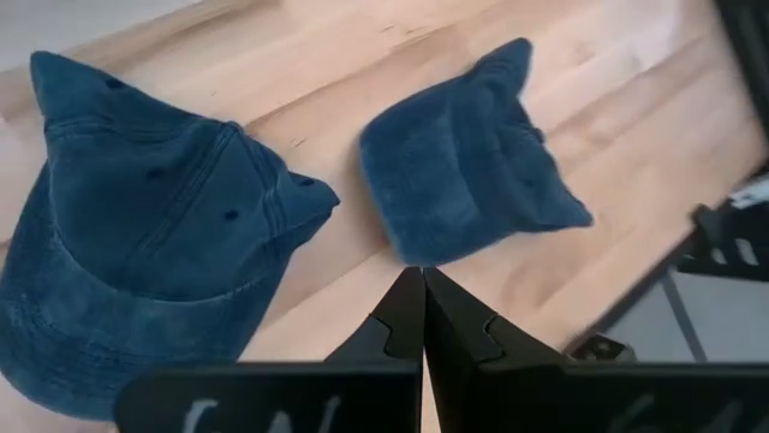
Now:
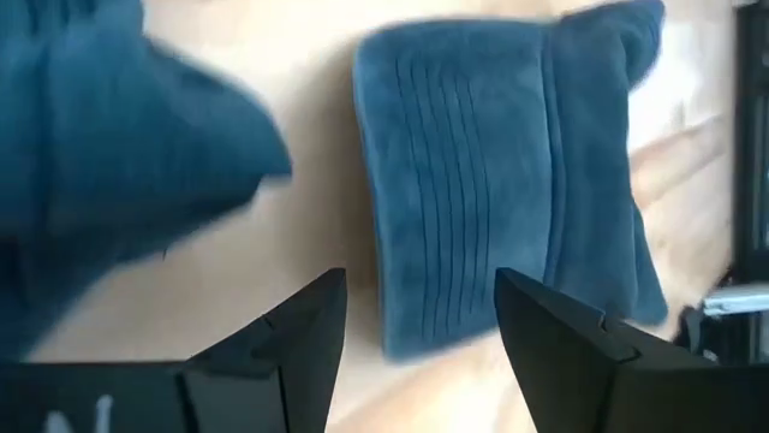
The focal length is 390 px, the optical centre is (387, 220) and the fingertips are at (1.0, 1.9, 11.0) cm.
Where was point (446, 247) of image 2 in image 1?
[408, 211]
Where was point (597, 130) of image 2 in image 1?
[475, 139]
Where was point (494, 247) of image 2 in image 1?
[436, 206]
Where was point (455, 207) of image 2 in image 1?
[407, 194]
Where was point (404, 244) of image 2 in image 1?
[388, 214]
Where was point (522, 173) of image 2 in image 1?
[441, 170]
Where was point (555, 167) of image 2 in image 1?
[460, 161]
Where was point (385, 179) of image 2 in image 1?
[376, 193]
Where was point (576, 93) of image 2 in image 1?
[464, 123]
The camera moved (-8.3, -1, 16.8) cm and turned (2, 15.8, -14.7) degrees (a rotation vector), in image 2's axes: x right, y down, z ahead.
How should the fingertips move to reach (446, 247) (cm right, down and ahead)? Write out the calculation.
Match in image 1: (408, 211)
Lens distortion: small
Corrected for the turn = (408, 211) rotated by (-2, -15.8, 14.7) degrees = (300, 216)
Shift in x = 300 - 446 = -146 px
Pixels from centre = 300 - 387 = -87 px
Depth = (focal length × move right - pixels from centre × move ahead) / shift = (390 × (-8.3) - (-87) × 16.8) / (-146) = (-3237 - (-1461.6)) / (-146) = -1775.4 / (-146) = 12.2 cm
Right of the camera = (x - centre x) × depth / focal length = (446 - 387) × 12.2 / 390 = 1.8 cm
Down from the camera = (y - centre y) × depth / focal length = (247 - 220) × 12.2 / 390 = 0.8 cm
From the fingertips = (right, down, depth) - fingertips = (1.8, 0.8, 12.2) - (1.0, 1.9, 11.0) = (0.8, -1.1, 1.2) cm
Between the fingers? no
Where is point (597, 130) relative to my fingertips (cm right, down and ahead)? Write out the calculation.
Match in image 1: (475, 139)
Lens distortion: small
Corrected for the turn = (475, 139) rotated by (-2, -15.8, 14.7) degrees = (382, 166)
Shift in x = 382 - 597 = -215 px
Pixels from centre = 382 - 387 = -5 px
Depth = (focal length × move right - pixels from centre × move ahead) / shift = (390 × (-8.3) - (-5) × 16.8) / (-215) = (-3237 - (-84)) / (-215) = -3153 / (-215) = 14.7 cm
Right of the camera = (x - centre x) × depth / focal length = (597 - 387) × 14.7 / 390 = 7.9 cm
Down from the camera = (y - centre y) × depth / focal length = (130 - 220) × 14.7 / 390 = -3.4 cm
From the fingertips = (right, down, depth) - fingertips = (7.9, -3.4, 14.7) - (1.0, 1.9, 11.0) = (6.9, -5.3, 3.7) cm
Between the fingers? no
